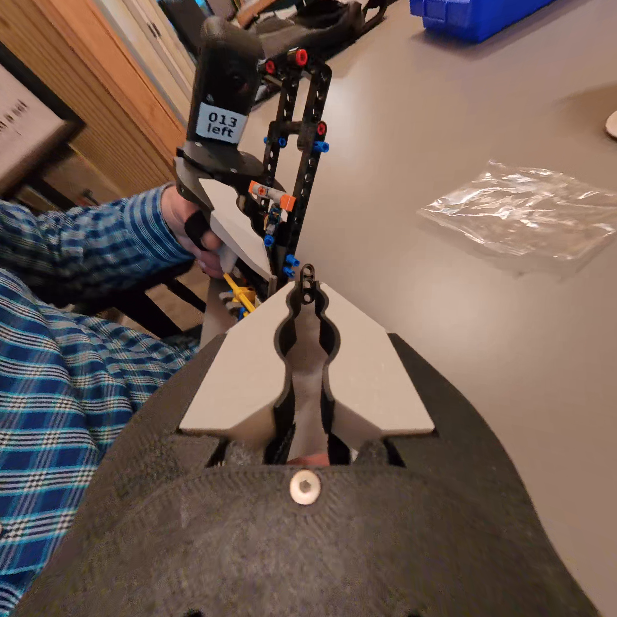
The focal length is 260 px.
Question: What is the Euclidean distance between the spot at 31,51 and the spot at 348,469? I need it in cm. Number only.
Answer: 76.6

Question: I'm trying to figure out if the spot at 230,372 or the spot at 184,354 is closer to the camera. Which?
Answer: spot at 230,372

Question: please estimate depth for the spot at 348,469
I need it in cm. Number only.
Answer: 5.2

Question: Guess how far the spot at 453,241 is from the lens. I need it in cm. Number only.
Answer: 21.1

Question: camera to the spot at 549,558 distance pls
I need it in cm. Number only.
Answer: 4.4

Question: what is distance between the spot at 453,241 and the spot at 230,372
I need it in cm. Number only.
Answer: 20.9

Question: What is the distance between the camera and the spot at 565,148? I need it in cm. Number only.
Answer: 21.5

